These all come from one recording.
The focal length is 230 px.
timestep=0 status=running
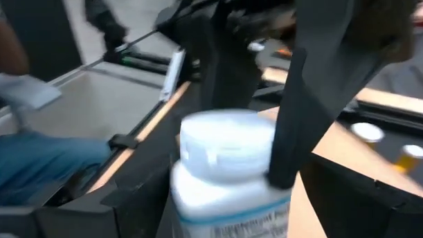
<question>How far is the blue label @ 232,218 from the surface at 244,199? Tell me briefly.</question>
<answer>Looks like 0.008 meters.</answer>
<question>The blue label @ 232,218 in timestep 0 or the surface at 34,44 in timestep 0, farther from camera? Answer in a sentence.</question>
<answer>The surface at 34,44 in timestep 0 is further away.</answer>
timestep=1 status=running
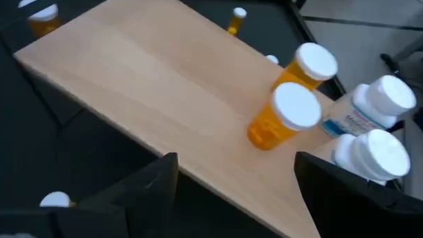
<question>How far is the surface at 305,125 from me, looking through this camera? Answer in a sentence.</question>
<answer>Its depth is about 0.184 meters.</answer>
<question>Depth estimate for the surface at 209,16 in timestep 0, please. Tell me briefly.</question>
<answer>Maybe 0.124 meters.</answer>
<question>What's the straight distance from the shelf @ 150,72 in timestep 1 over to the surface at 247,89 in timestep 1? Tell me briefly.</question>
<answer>About 0.113 meters.</answer>
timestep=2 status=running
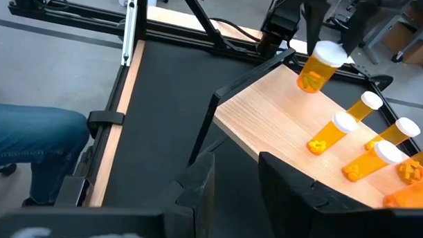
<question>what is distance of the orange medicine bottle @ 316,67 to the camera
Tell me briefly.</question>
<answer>Roughly 0.303 meters from the viewpoint.</answer>
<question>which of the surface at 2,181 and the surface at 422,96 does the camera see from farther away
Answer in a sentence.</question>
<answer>The surface at 422,96, it's more distant.</answer>
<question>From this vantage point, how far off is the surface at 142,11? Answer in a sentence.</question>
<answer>It's 0.527 meters away.</answer>
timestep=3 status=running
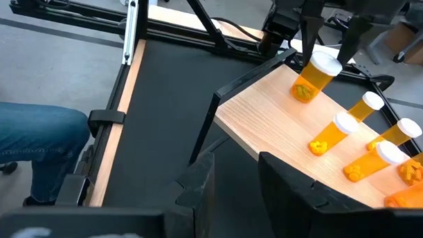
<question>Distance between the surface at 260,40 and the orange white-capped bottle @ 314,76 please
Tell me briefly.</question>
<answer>Around 0.405 meters.</answer>
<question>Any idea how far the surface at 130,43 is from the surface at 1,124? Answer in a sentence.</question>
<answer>I get 0.348 meters.</answer>
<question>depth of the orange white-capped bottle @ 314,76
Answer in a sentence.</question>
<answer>It's 0.307 meters away.</answer>
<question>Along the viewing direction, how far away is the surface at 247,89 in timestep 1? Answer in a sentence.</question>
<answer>It's about 0.273 meters away.</answer>
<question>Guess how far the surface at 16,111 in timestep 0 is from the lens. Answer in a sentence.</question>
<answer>The surface at 16,111 in timestep 0 sits about 0.638 meters away.</answer>
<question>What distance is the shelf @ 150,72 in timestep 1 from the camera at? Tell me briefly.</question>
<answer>Around 0.244 meters.</answer>
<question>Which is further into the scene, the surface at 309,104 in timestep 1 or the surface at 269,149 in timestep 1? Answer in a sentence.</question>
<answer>The surface at 269,149 in timestep 1, it's more distant.</answer>
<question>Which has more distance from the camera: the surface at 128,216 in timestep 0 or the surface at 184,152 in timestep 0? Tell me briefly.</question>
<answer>The surface at 184,152 in timestep 0.</answer>
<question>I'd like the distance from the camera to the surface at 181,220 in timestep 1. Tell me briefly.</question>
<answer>Roughly 0.318 meters.</answer>
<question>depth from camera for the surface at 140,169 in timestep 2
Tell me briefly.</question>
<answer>About 0.371 meters.</answer>
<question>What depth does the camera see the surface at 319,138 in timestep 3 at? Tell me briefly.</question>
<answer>Close to 0.283 meters.</answer>
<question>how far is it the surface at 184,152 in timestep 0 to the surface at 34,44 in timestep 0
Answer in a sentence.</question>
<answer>I get 2.256 meters.</answer>
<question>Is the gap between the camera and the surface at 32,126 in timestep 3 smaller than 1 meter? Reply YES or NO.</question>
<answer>YES.</answer>
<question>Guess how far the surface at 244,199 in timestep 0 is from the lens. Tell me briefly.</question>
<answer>About 0.080 meters.</answer>
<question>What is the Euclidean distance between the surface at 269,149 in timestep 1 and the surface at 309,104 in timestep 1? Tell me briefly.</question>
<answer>~0.069 meters</answer>
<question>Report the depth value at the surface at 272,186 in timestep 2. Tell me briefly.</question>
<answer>About 0.085 meters from the camera.</answer>
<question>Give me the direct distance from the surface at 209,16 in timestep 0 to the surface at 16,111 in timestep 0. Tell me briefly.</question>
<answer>About 0.754 meters.</answer>
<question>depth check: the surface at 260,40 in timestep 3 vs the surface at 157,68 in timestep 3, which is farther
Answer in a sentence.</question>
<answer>It would be the surface at 260,40 in timestep 3.</answer>
